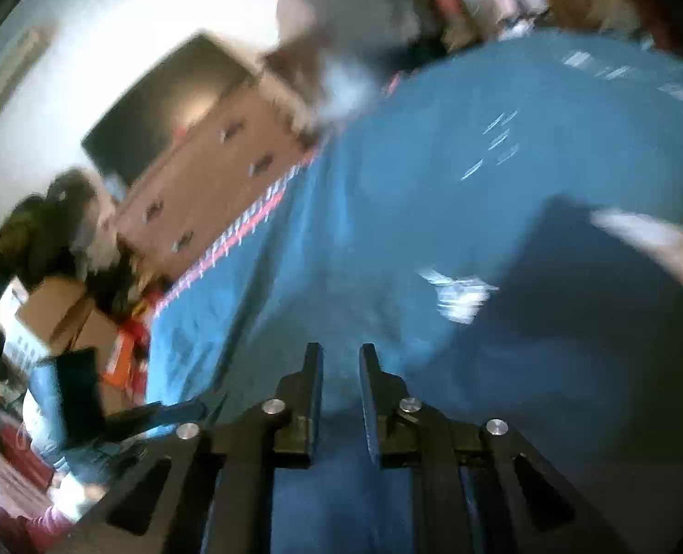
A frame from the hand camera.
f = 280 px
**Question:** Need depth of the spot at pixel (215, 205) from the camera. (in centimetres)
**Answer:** About 103.8 cm

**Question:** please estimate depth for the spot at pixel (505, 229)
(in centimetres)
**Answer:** About 21.0 cm

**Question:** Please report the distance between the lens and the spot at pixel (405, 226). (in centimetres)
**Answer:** About 27.4 cm

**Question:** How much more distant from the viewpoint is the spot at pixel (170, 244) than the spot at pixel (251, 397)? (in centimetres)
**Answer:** About 78.6 cm

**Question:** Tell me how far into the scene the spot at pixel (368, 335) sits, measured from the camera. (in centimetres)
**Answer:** About 21.7 cm

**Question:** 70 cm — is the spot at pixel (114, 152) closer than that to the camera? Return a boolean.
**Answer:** False

